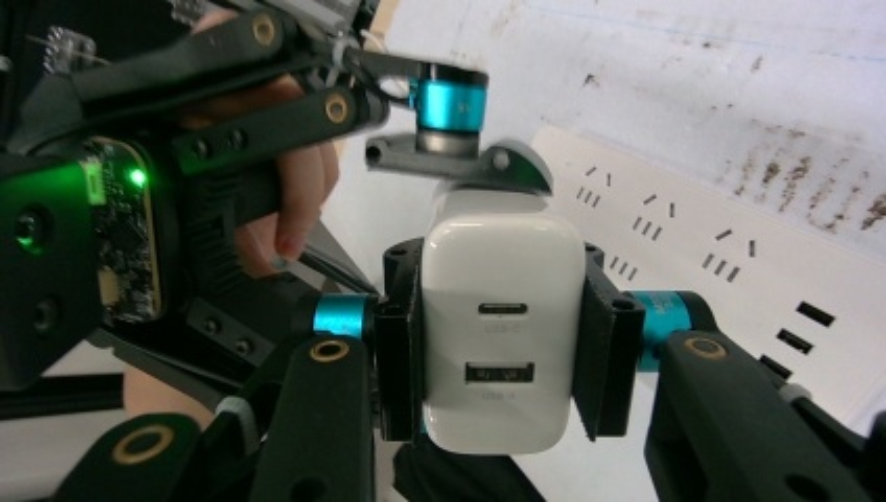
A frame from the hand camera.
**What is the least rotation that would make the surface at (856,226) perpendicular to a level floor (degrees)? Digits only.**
90

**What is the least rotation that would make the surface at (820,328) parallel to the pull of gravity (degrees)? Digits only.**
88

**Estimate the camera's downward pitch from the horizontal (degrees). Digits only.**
42

